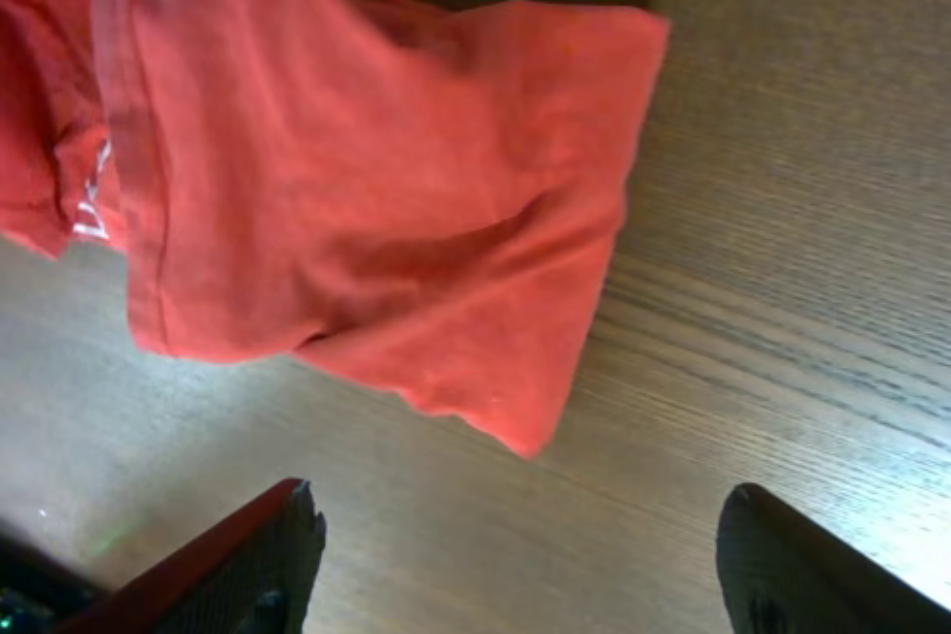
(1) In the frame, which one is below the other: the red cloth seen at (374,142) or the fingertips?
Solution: the fingertips
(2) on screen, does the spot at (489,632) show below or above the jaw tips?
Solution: below
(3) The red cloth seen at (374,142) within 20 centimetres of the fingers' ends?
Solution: yes
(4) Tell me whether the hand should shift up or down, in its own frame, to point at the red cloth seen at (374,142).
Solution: up
